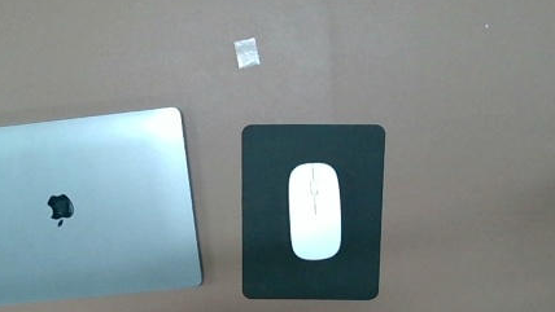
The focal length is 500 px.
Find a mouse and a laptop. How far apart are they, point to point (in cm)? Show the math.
Mouse: pixel (314, 197), depth ≈ 58.8 cm
Laptop: pixel (69, 209), depth ≈ 58.9 cm
Difference across the image ≈ 28.8 cm
Depth difference = 58.9 − 58.8 = 0.1 cm
Distance = √(difference across the image² + depth difference²) = √(28.8² + 0.1²) = 28.8 cm
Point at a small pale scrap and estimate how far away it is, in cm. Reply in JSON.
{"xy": [245, 48], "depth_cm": 56.3}
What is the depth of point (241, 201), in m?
0.592
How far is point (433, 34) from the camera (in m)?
0.555
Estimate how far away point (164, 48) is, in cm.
56.6
